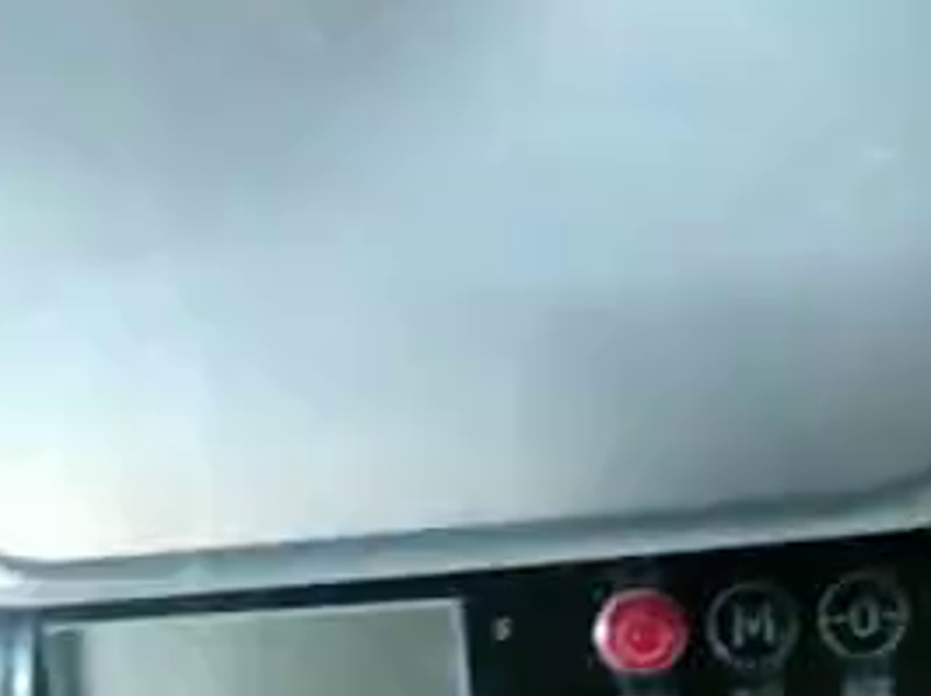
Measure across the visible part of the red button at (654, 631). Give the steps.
Real size: about 1.2 cm
Endpoints: (596, 631), (687, 631)
Size in pixels = 687 - 596 = 91 px
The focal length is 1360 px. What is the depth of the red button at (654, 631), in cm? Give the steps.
Distance = focal length * real size / size in pixels = 1360 * 1.2 / 91 = 17.9 cm
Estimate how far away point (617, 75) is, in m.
0.156
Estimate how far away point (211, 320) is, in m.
0.158
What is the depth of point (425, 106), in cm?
15.6
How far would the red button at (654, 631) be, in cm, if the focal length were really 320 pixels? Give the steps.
Distance = focal length * real size / size in pixels = 320 * 1.2 / 91 = 4.2 cm
